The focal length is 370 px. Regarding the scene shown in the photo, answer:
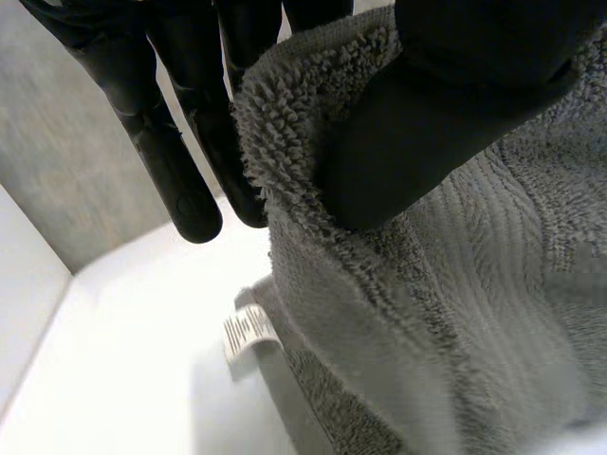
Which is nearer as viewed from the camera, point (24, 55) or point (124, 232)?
point (24, 55)

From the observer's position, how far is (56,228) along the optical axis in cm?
58.8

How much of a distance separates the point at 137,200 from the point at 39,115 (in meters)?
0.181

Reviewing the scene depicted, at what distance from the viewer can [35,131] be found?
0.539m

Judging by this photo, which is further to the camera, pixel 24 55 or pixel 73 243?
pixel 73 243

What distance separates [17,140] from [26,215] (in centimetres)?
11.3

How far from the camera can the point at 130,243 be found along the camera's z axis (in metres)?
0.620

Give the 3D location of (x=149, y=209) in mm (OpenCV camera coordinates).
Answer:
(-267, -36, 639)

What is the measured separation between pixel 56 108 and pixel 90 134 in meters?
0.054

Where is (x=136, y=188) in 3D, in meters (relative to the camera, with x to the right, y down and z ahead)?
(-0.283, -0.071, 0.623)

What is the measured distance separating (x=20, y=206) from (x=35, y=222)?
31mm

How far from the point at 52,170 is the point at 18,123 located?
0.245 feet

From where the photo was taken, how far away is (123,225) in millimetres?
631

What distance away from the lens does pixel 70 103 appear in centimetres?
54.3

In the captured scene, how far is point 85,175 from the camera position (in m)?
0.585

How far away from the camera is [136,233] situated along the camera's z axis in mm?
640

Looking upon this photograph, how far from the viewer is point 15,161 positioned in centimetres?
53.9

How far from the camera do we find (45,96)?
0.527 m

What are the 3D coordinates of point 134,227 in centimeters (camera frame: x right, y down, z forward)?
(-29.2, -0.5, 63.7)

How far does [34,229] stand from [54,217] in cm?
3.3
